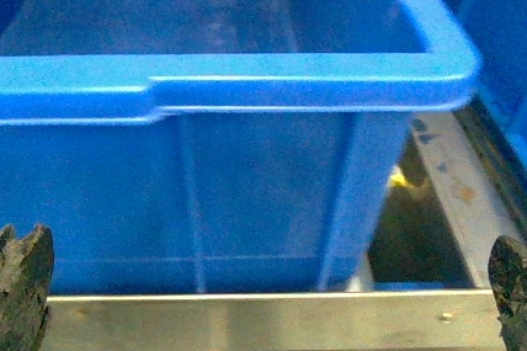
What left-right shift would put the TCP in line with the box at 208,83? The left/right gap between the gripper fingers and the box at 208,83 measures 1.6 cm left.
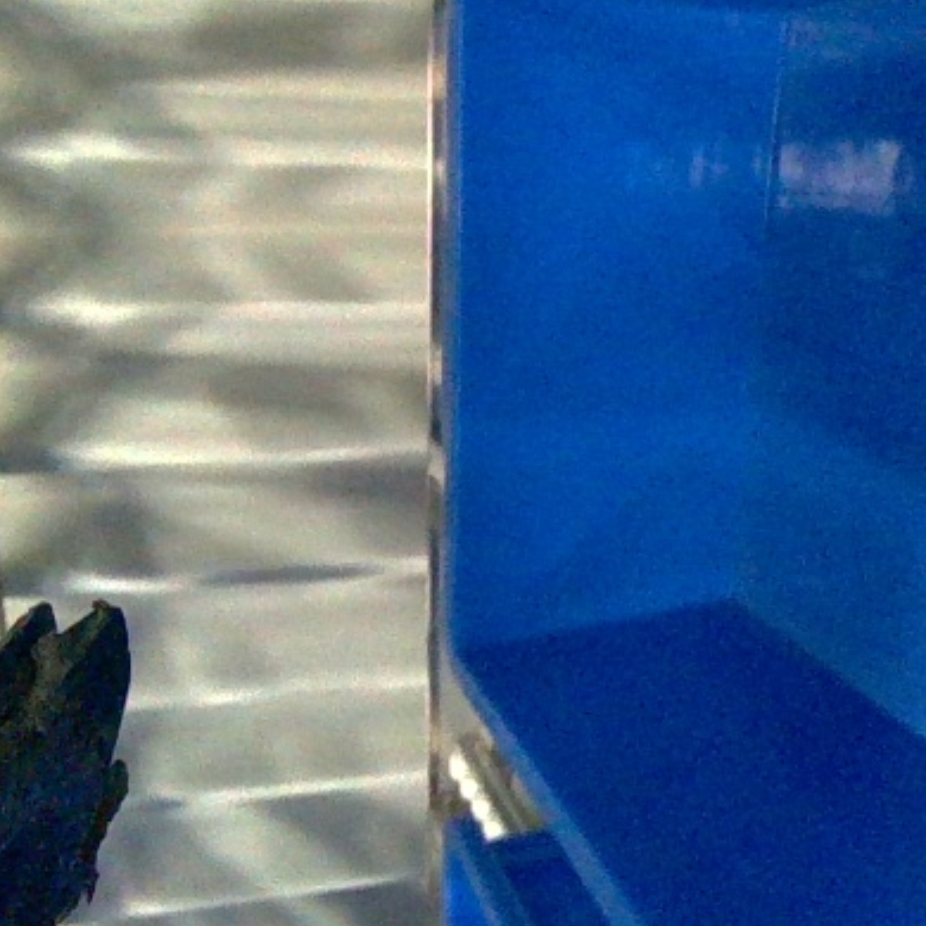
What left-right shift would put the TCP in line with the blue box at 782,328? The left/right gap between the gripper fingers and the blue box at 782,328 measures 15.1 cm right.
